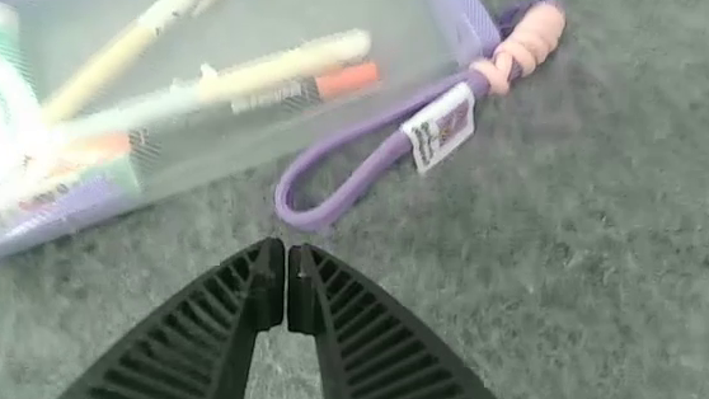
**Question:** In the camera view, does sliding the pouch away from the white printed tag at <441, 126> mean moving it right or left?
**Answer:** left

**Question:** Suppose a camera move to centre the pouch is too small. Which side of centre will the pouch still be on, right or left?
**Answer:** left

**Question:** If y coordinates were measured upward from the bottom edge of the photo, which of the white printed tag at <441, 126> or the pouch would have the larger y?
**Answer:** the pouch

